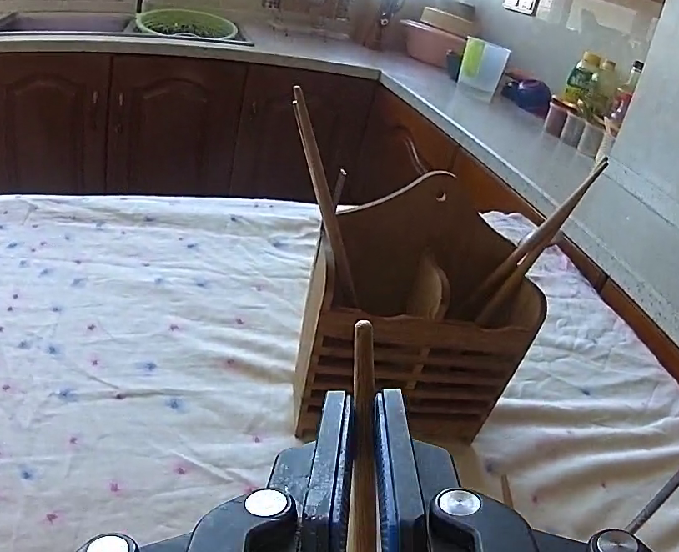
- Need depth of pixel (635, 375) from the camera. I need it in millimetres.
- Around 495 millimetres.
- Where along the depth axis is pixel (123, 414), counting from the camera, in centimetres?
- It's 32.8 centimetres away.
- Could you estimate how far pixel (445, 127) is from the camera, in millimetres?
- Somewhere near 1033 millimetres.
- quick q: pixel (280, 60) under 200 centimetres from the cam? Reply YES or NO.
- YES.
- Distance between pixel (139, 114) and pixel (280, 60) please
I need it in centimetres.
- About 38.9 centimetres apart.
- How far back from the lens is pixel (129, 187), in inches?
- It's 51.9 inches away.
